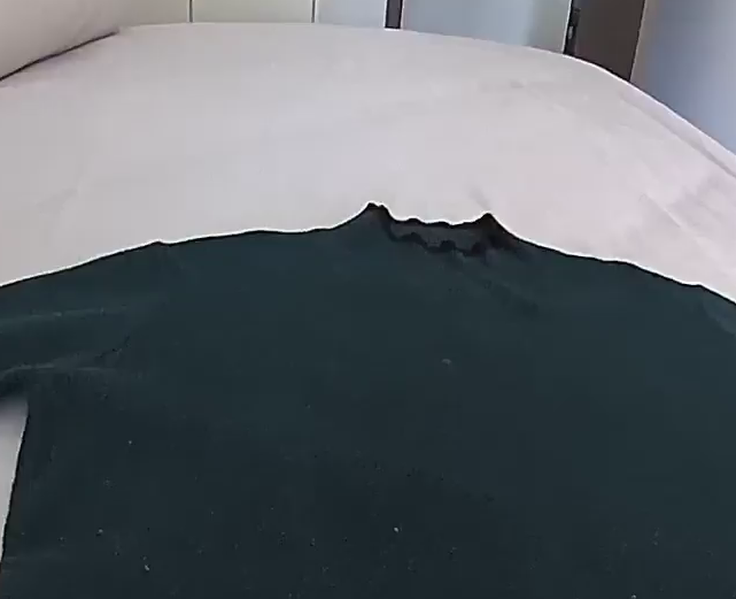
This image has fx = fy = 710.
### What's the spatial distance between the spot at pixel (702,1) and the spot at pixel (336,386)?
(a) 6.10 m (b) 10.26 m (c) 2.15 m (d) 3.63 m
c

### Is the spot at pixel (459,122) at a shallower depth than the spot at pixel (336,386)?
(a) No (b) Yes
a

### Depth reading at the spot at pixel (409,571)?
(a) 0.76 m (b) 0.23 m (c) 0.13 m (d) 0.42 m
b

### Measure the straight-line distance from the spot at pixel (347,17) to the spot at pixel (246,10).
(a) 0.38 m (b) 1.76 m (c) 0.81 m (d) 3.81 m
a

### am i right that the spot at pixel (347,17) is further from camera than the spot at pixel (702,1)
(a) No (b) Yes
b

